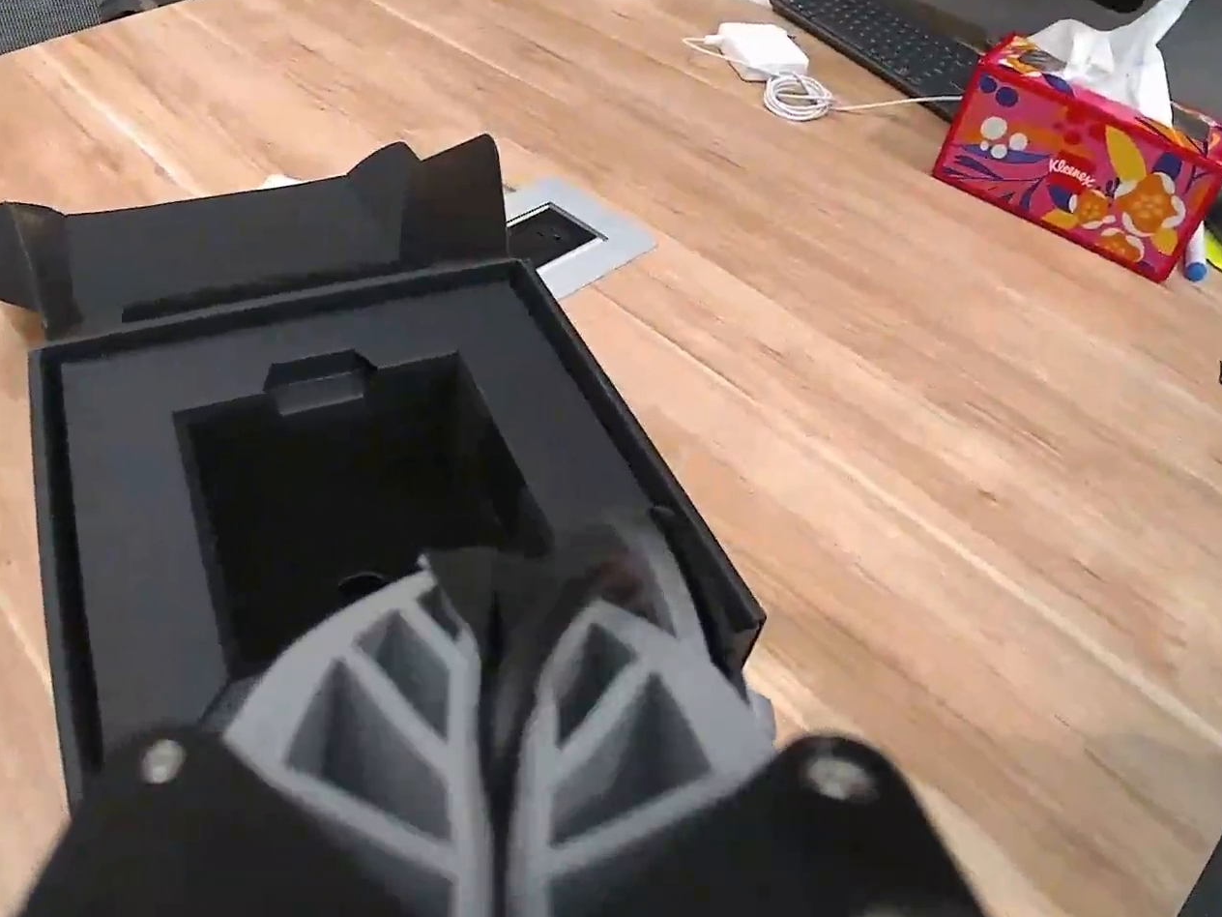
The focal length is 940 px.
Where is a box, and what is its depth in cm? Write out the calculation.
Position in the image: (1036, 145)
Edges: (964, 101), (1207, 209)
Size in pixels = sqrt((1207 - 964)^2 + (209 - 101)^2) = 266 px
Actual size ≈ 22.4 cm
Distance from the camera = focal length * actual size / size in pixels = 940 * 22.4 / 266 = 79.2 cm
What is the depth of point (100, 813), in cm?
7.3
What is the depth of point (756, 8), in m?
1.161
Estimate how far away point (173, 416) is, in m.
0.369
